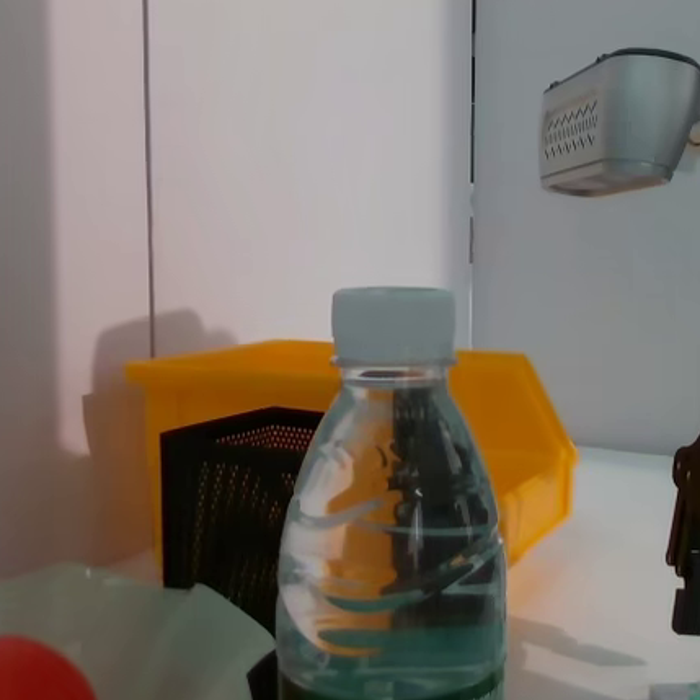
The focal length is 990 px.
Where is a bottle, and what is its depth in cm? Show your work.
Position in the image: (390, 604)
Edges: (292, 499), (493, 499)
Span in the image = 493 - 292 = 201 px
Actual span ≈ 5.0 cm
Depth = focal length × actual span / span in the image = 990 × 5.0 / 201 = 24.6 cm
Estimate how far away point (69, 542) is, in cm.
56.2
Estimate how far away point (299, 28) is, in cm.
72.4
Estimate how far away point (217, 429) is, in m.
0.440
